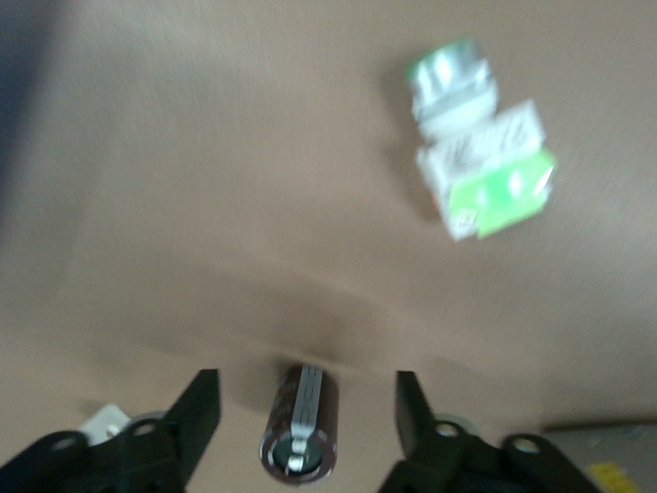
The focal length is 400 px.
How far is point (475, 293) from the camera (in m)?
0.171
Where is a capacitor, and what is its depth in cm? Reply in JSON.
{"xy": [300, 439], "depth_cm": 14.3}
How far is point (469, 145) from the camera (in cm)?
12.7
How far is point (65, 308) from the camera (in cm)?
18.6
